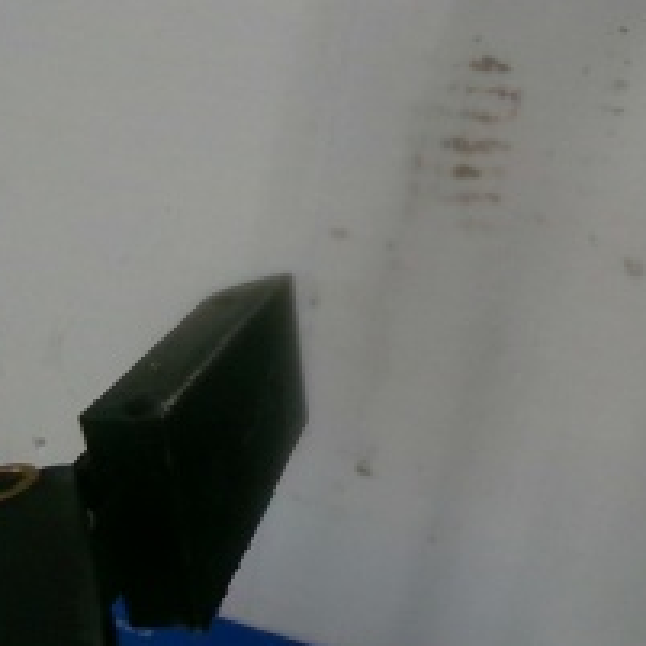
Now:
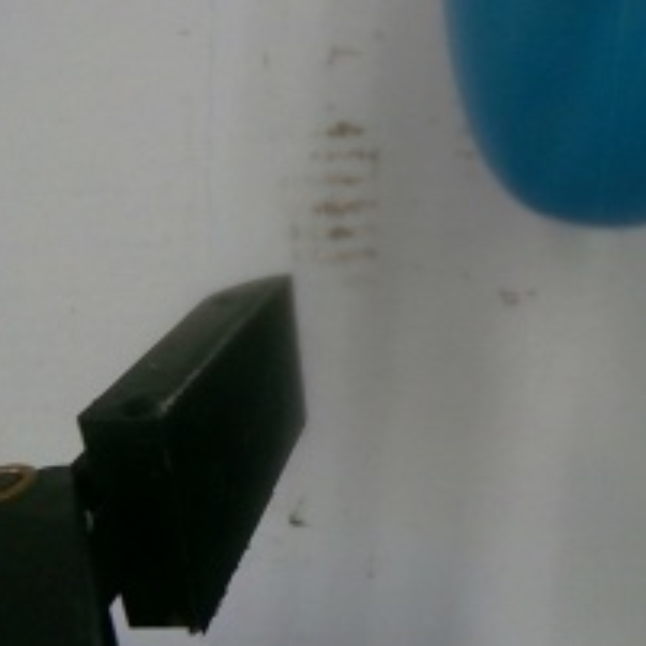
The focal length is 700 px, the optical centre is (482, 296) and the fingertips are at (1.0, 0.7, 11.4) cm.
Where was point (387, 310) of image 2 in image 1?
[501, 261]
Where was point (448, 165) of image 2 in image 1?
[593, 119]
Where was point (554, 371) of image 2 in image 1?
out of view
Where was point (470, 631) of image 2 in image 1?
[528, 617]
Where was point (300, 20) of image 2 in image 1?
out of view
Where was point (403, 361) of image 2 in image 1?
[508, 319]
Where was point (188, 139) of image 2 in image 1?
[322, 50]
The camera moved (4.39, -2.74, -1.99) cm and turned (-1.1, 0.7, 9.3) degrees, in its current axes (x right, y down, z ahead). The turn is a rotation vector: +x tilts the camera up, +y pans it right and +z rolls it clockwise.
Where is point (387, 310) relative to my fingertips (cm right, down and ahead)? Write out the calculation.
In image 1: (501, 261)
Lens distortion: small
With the camera's turn undone = (501, 261) rotated by (1.1, -0.7, -9.3) degrees = (485, 246)
Disparity in x = 485 - 387 = 98 px
Pixels from centre = 485 - 482 = 3 px
Depth = (focal length · move right - pixels from centre · move ahead) / disparity = (700 · 4.39 - 3 · (-1.99)) / 98 = (3073 - (-5.97)) / 98 = 3078.97 / 98 = 31.4 cm
Right of the camera = (x - centre x) · depth / focal length = (387 - 482) · 31.4 / 700 = -4.3 cm
Down from the camera = (y - centre y) · depth / focal length = (310 - 296) · 31.4 / 700 = 0.6 cm
From the fingertips = (right, down, depth) - fingertips = (-4.3, 0.6, 31.4) - (1.0, 0.7, 11.4) = (-5.3, -0.1, 20.0) cm
Between the fingers? no
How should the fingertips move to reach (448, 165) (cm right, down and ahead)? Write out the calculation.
In image 1: (593, 119)
Lens distortion: small
With the camera's turn undone = (593, 119) rotated by (1.1, -0.7, -9.3) degrees = (554, 90)
Disparity in x = 554 - 448 = 106 px
Pixels from centre = 554 - 482 = 72 px
Depth = (focal length · move right - pixels from centre · move ahead) / disparity = (700 · 4.39 - 72 · (-1.99)) / 106 = (3073 - (-143.28)) / 106 = 3216.28 / 106 = 30.3 cm
Right of the camera = (x - centre x) · depth / focal length = (448 - 482) · 30.3 / 700 = -1.5 cm
Down from the camera = (y - centre y) · depth / focal length = (165 - 296) · 30.3 / 700 = -5.7 cm
From the fingertips = (right, down, depth) - fingertips = (-1.5, -5.7, 30.3) - (1.0, 0.7, 11.4) = (-2.5, -6.4, 18.9) cm
Between the fingers? no
